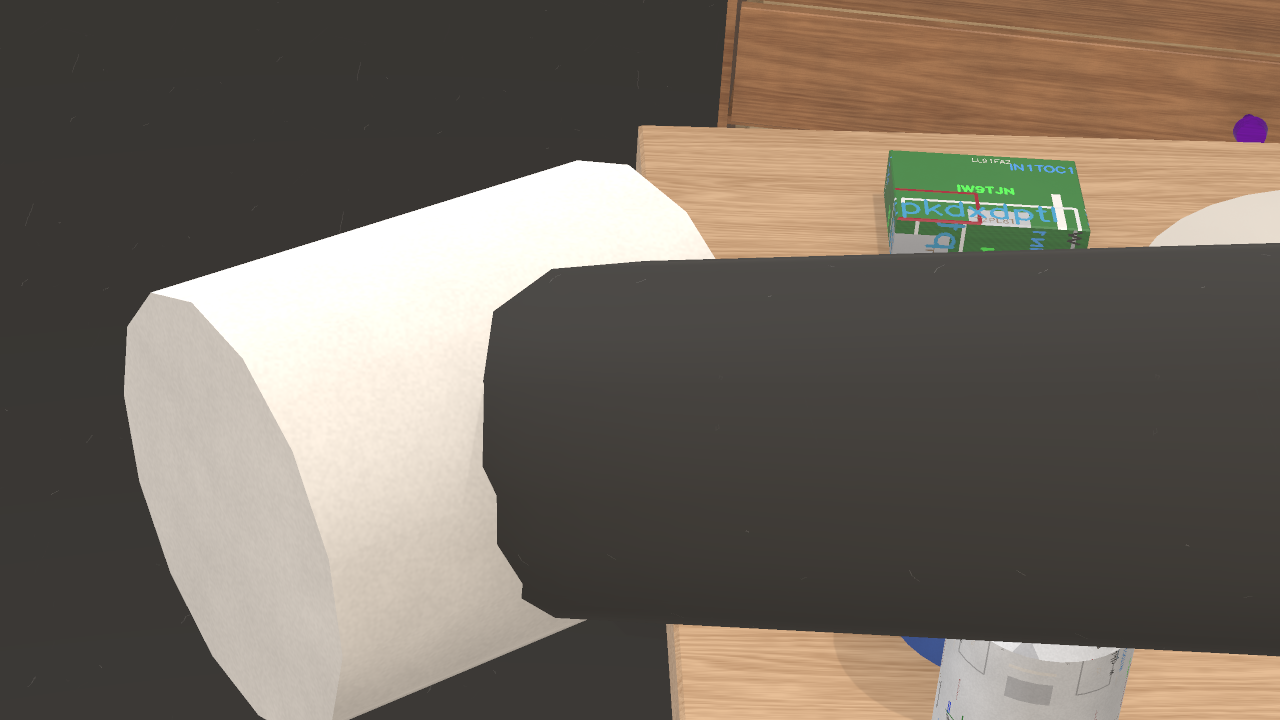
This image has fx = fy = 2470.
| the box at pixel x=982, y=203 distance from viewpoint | 122 cm |
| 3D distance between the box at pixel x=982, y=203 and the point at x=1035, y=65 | 84 cm |
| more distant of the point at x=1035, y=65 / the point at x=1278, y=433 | The point at x=1035, y=65 |
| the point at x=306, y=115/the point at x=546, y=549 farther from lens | The point at x=306, y=115 |
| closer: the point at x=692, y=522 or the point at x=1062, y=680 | The point at x=692, y=522 |
